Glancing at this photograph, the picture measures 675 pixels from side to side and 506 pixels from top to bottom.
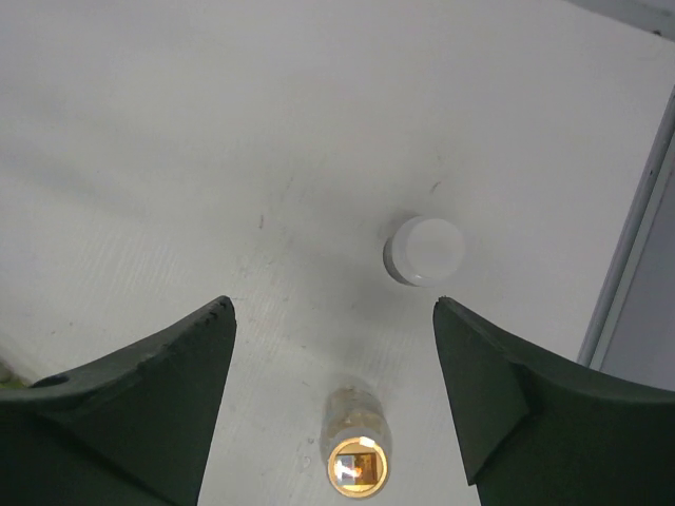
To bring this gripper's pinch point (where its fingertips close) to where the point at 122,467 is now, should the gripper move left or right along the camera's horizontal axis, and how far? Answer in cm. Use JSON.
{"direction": "left", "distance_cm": 3.7}

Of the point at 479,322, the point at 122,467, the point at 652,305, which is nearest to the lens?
the point at 122,467

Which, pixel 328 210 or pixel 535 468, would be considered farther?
pixel 328 210

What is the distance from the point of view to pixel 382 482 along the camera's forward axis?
245 millimetres

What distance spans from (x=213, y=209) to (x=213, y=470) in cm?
21.9

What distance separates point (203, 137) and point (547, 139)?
29.9 cm

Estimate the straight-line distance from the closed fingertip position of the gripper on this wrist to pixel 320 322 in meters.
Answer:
0.20

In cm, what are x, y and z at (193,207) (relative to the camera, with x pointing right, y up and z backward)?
(-12.5, 4.2, -35.1)

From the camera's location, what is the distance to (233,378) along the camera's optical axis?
13.47 inches

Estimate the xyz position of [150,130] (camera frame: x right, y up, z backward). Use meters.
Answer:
(-0.165, 0.110, -0.356)

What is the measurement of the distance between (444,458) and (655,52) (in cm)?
39.6

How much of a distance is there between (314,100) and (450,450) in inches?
12.51

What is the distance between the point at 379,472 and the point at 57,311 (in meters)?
0.29

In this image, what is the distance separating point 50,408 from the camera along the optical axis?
5.3cm

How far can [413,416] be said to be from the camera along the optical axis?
1.111 ft

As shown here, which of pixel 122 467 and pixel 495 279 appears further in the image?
pixel 495 279

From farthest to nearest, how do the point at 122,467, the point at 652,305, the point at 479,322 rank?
1. the point at 652,305
2. the point at 479,322
3. the point at 122,467

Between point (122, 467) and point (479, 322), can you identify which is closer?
point (122, 467)

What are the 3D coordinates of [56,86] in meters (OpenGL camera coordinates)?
(-0.250, 0.149, -0.358)

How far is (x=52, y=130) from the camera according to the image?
0.36 metres

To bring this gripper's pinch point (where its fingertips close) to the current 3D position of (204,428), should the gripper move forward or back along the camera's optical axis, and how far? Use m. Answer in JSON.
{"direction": "back", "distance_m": 0.035}

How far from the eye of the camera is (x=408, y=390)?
13.40 inches

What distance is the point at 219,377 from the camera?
13.0cm

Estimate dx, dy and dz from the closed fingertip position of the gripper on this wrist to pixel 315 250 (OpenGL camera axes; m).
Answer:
(-0.018, 0.022, -0.199)

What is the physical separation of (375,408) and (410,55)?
0.30 metres

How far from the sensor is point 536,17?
1.183ft

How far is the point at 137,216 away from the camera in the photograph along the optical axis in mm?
351
